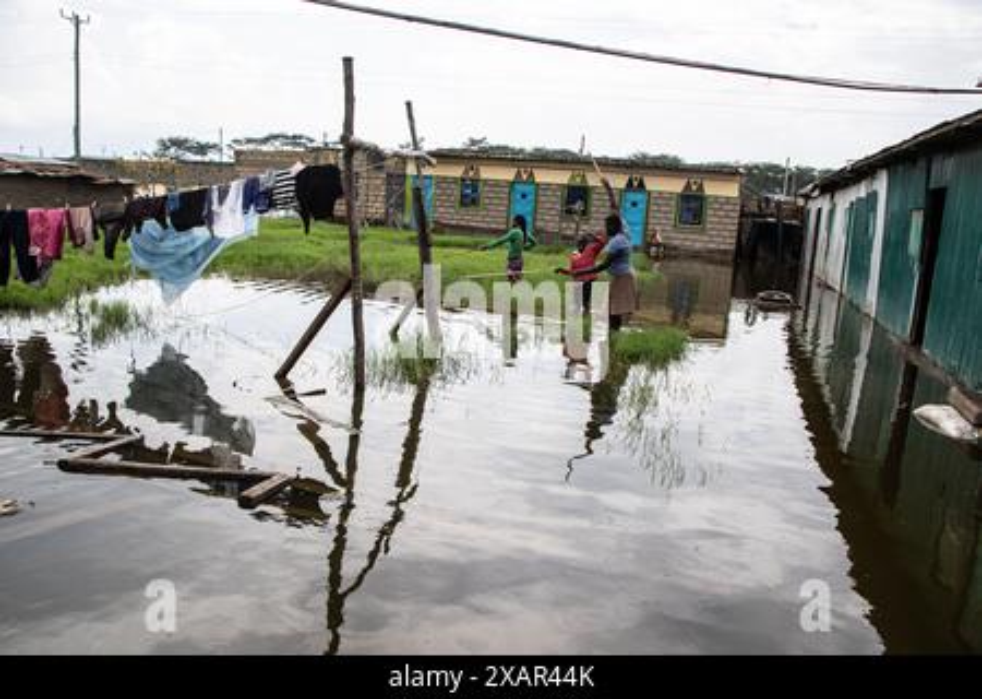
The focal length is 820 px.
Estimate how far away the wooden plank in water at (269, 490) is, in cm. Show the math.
Edges: (238, 504), (294, 475)
Real span ≈ 39.1 cm
Span in the image = √((294 - 238)² + (504 - 475)²) = 63 px
Depth = focal length × real span / span in the image = 820 × 39.1 / 63 = 508.9 cm
